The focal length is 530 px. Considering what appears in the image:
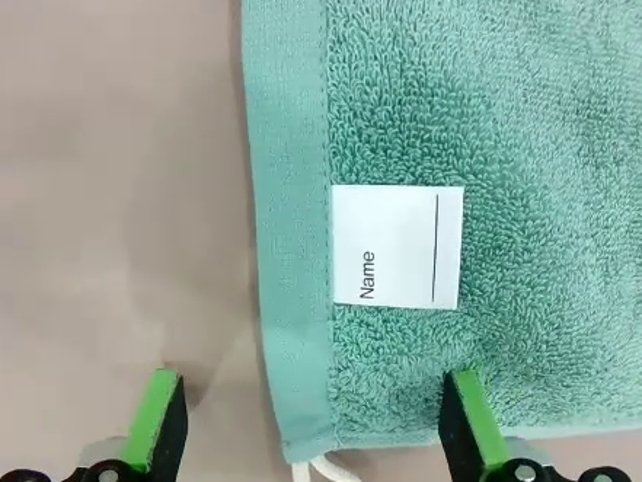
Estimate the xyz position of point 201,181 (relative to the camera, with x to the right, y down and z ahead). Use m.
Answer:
(-0.029, -0.015, 0.125)

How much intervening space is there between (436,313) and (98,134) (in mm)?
98

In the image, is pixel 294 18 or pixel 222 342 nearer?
pixel 294 18

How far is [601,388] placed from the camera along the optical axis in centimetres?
14.9

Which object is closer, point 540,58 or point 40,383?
point 540,58

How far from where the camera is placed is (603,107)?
11.7 cm

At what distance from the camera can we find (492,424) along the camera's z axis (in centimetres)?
11.2

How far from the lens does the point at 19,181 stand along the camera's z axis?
12.4 centimetres

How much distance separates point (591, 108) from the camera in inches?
4.62

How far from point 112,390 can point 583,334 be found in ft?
0.467

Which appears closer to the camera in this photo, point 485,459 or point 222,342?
point 485,459

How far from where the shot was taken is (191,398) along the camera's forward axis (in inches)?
5.86

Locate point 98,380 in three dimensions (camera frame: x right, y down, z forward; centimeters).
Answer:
(-6.8, 4.2, 14.7)

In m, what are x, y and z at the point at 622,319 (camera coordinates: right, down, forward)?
(0.091, 0.023, 0.139)

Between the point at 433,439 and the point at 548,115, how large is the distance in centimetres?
10.0

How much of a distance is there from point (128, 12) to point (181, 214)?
5.1 cm

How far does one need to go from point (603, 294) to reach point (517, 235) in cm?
3.6

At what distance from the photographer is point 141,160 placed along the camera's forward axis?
0.123 m

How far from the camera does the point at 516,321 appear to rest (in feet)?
0.452

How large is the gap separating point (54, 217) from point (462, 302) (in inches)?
4.35

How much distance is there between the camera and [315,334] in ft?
0.458
